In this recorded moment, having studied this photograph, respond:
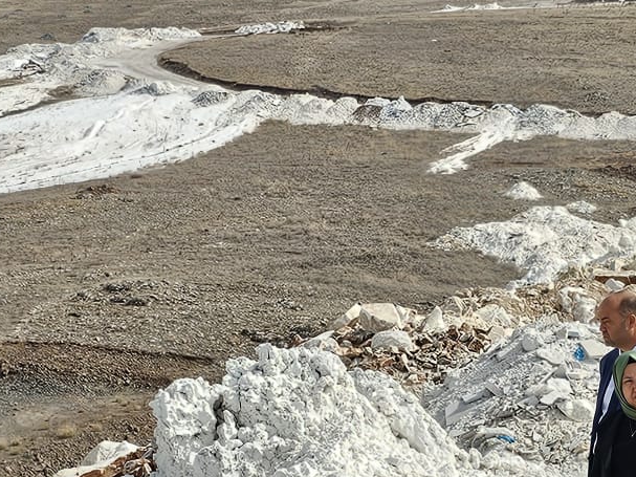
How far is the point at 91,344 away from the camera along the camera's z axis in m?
17.7

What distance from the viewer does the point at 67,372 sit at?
16.7 meters

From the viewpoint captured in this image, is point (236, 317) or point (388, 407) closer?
point (388, 407)

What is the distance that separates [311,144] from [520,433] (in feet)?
75.6

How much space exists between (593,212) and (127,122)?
1388 cm

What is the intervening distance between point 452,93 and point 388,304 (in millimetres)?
20365

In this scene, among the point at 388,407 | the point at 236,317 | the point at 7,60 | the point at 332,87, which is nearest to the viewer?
the point at 388,407

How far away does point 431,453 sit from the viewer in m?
9.08

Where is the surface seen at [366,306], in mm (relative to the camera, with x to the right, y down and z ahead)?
(606, 860, 17003)

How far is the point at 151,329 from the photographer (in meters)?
18.4

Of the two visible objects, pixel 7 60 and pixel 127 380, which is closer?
pixel 127 380

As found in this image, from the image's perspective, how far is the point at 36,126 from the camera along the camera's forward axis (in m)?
34.2

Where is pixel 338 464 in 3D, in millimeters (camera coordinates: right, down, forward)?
(126, 1366, 8109)

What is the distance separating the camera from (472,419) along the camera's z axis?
10.8m

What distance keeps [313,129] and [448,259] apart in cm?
1268

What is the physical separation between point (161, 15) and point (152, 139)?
92.7 ft

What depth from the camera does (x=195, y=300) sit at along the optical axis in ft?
64.5

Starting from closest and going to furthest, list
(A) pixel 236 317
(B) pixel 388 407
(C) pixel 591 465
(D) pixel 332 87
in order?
(C) pixel 591 465 → (B) pixel 388 407 → (A) pixel 236 317 → (D) pixel 332 87

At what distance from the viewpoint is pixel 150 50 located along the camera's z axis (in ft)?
159

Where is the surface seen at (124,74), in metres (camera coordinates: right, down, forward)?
(-5.62, -4.69, 40.39)

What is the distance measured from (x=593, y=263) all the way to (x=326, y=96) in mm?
17247

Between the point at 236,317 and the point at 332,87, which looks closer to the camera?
the point at 236,317

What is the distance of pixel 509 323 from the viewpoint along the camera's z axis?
15.9m
